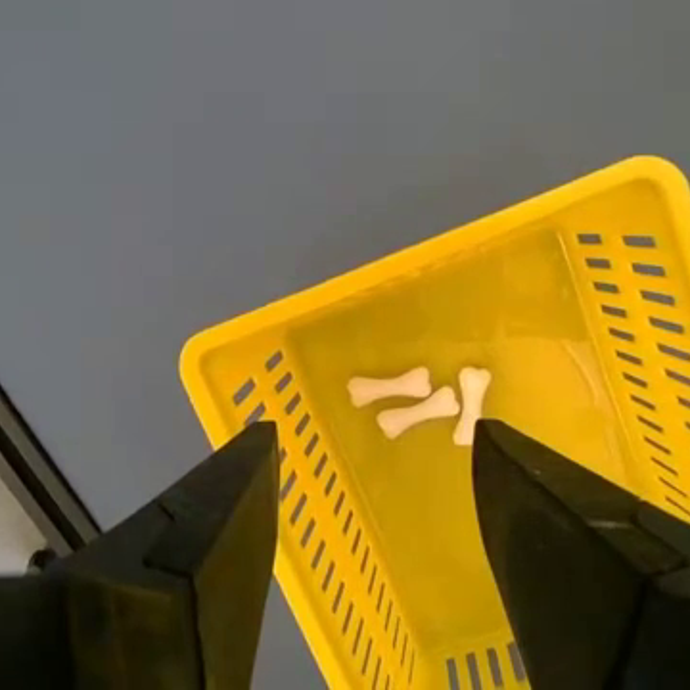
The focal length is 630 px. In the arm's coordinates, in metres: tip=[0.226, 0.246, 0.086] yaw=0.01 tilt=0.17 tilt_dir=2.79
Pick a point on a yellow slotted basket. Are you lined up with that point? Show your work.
Yellow slotted basket: at (614, 326)
Going straight down, the gripper lands at: (406, 323)
Error right in the image ≈ 0.058 m
Error up in the image ≈ 0.004 m
Image right, in the arm's axes = (cos(yaw), sin(yaw)) = (cos(0.01), sin(0.01)) = (1.000, 0.010)
Image up, in the arm's axes = (-sin(yaw), cos(yaw)) = (-0.010, 1.000)
Move = error right · image right + error up · image up = 0.058 · (1.000, 0.010) + 0.004 · (-0.010, 1.000) = (0.058, 0.005) m
New position = tip + move = (0.226, 0.246) + (0.058, 0.005) = (0.284, 0.251) m
Distance to move = √(0.058² + 0.005²) = 0.058 m
Lined up (within 0.02 m)? 0.058 ≥ 0.02, so no
